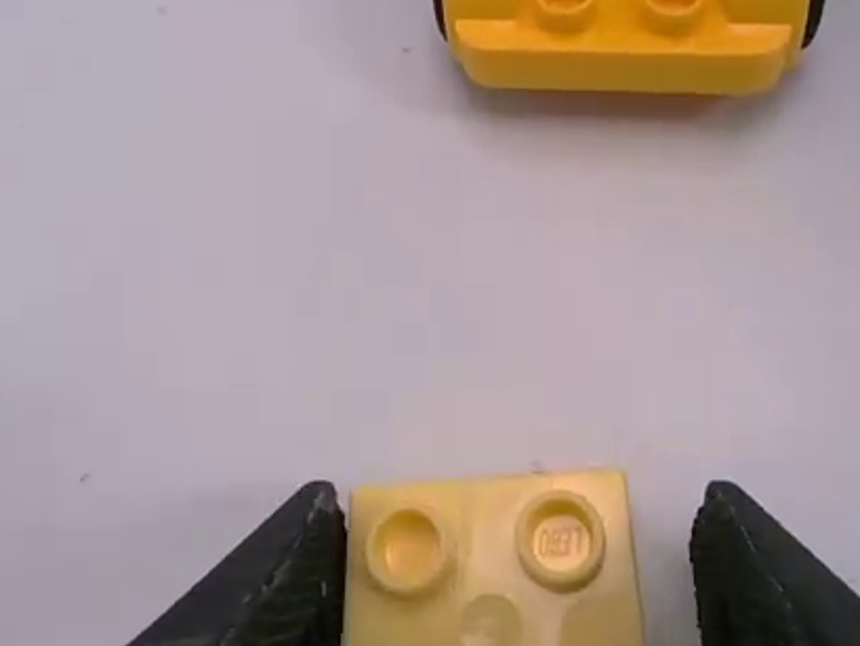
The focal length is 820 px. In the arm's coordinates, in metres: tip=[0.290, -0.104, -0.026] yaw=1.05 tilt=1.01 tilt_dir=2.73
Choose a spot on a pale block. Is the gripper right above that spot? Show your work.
Pale block: pixel (490, 632)
Going straight down, the gripper lands at: (516, 527)
Gap right in the image: about -0.002 m
Gap up in the image: about -0.011 m
Image right, in the arm's axes = (cos(yaw), sin(yaw)) = (cos(1.05), sin(1.05)) = (0.498, 0.867)
Image up, in the arm's axes = (-sin(yaw), cos(yaw)) = (-0.867, 0.498)
Move = gap right * image right + gap up * image up = -0.002 * (0.498, 0.867) + (-0.011) * (-0.867, 0.498) = (0.009, -0.007) m
Goal = tip + move = (0.290, -0.104) + (0.009, -0.007) = (0.299, -0.111) m
Length of the move = sqrt(0.009^2 + (-0.007)^2) = 0.011 m
Lined up (within 0.02 m)? 0.011 < 0.02, so yes
